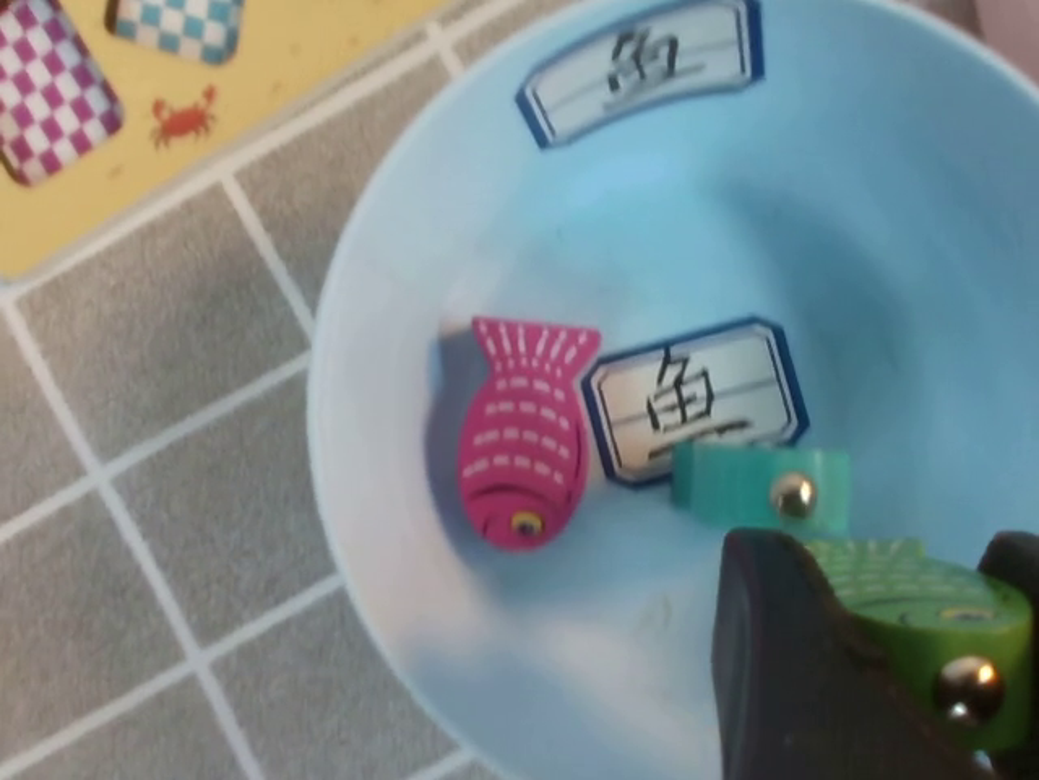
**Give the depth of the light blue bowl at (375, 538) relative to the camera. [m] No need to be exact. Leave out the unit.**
0.15

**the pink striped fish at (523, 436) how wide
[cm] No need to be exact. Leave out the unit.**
2

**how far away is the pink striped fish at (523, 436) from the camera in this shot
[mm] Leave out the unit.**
168

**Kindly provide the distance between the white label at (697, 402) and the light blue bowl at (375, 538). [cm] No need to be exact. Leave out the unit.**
7

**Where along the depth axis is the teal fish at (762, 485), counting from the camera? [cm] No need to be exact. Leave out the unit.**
16

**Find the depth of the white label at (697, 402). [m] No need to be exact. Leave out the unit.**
0.18

